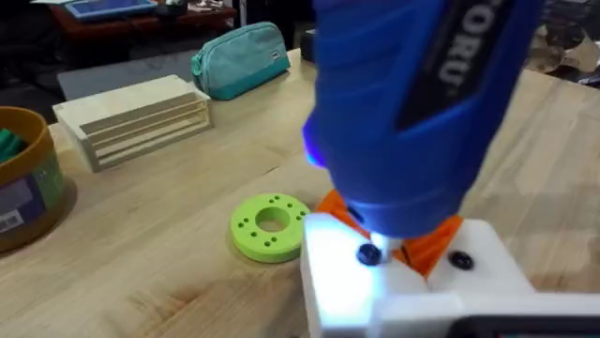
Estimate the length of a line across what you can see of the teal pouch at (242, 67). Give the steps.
Physical size: about 10.5 cm
Opposite edges: (225, 34), (252, 87)
Size in pixels = sqrt((252 - 225)^2 + (87 - 34)^2) = 59 px
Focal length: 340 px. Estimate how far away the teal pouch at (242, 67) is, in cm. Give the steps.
Depth = focal length * physical size / size in pixels = 340 * 10.5 / 59 = 60.5 cm
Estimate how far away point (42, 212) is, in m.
0.34
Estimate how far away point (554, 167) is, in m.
0.51
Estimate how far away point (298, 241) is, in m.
0.34
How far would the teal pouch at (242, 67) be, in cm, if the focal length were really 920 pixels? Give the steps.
Depth = focal length * physical size / size in pixels = 920 * 10.5 / 59 = 163.7 cm
